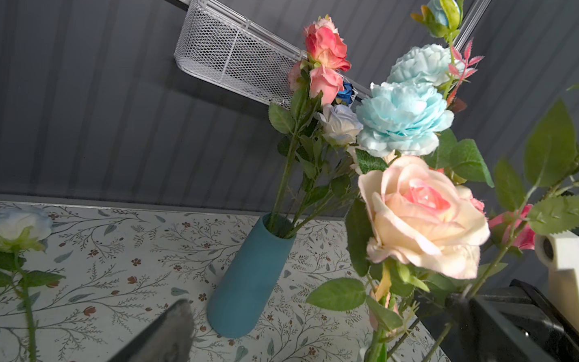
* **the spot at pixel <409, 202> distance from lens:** 15 cm
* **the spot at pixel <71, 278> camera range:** 52 cm
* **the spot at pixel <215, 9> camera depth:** 53 cm
